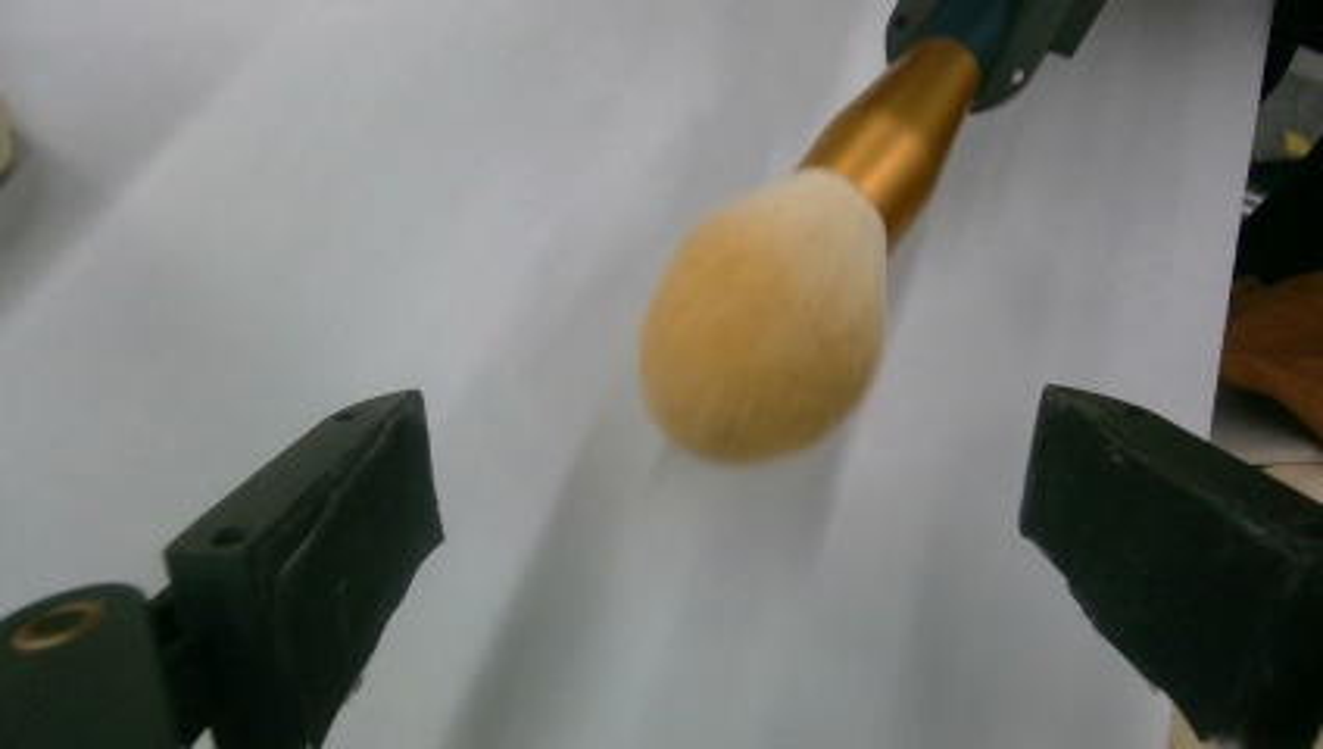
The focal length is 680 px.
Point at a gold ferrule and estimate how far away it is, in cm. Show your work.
Position in the image: (884, 145)
Edge pixels: (865, 92), (943, 159)
Size in pixels = √((943 - 865)² + (159 - 92)²) = 103 px
Physical size ≈ 2.1 cm
Distance = focal length · physical size / size in pixels = 680 · 2.1 / 103 = 13.9 cm
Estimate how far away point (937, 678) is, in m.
0.156
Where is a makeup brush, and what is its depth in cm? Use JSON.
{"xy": [759, 347], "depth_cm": 11.9}
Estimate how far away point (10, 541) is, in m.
0.144
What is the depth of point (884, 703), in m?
0.153
